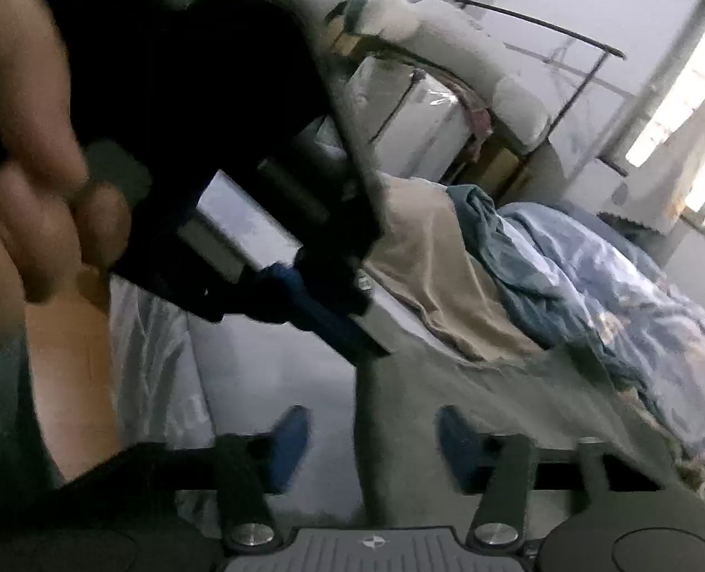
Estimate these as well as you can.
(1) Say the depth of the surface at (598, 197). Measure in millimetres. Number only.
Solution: 1254
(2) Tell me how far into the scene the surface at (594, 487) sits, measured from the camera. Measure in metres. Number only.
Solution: 0.061
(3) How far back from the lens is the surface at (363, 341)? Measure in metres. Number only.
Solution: 0.175
